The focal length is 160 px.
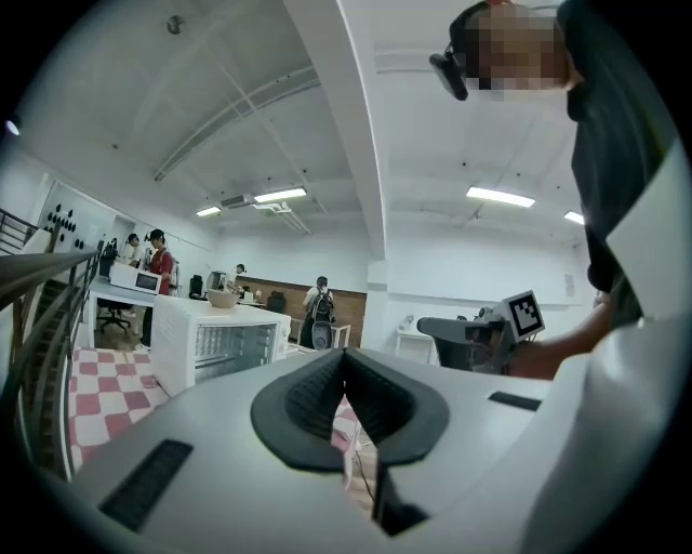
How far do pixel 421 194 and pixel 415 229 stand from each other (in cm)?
85.0

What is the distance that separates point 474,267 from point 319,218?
3837mm

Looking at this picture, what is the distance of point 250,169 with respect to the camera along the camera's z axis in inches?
109.22

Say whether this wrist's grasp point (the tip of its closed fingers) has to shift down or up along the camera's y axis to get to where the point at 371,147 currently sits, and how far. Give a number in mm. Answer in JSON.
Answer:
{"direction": "up", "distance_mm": 910}

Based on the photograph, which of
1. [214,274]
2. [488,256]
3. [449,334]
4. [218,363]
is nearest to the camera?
[449,334]

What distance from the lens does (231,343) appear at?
596 mm

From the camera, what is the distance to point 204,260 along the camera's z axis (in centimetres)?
455.7

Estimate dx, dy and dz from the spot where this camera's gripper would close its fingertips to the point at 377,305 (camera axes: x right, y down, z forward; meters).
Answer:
(0.692, 0.630, 3.134)

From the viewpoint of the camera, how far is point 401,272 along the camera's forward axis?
3.330m

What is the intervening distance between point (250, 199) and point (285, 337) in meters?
3.339

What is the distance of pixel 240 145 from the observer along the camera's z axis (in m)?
2.186

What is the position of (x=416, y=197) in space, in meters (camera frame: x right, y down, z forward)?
(1.435, -1.466, 2.878)

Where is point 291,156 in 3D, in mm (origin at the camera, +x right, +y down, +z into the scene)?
(-917, -2043, 2451)

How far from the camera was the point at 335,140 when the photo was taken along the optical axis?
6.802 ft

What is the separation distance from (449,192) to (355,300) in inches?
113.39

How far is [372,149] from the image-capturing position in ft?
3.178

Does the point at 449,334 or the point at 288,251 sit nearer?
the point at 449,334

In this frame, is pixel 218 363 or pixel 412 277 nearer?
pixel 218 363

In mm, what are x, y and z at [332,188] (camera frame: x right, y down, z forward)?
(-221, -1678, 3065)

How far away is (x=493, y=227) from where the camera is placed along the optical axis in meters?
2.944

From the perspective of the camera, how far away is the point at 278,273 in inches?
164.14

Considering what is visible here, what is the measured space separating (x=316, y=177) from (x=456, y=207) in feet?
9.533

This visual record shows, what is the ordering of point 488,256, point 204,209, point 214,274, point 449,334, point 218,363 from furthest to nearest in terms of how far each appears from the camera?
point 214,274 > point 204,209 > point 488,256 > point 218,363 > point 449,334

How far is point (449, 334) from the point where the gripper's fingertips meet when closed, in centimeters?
17.5

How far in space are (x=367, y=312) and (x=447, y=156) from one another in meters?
3.134

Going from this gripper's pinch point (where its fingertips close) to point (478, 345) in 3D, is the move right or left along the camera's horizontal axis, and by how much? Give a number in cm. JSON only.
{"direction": "right", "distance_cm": 18.0}

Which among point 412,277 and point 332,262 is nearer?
point 412,277
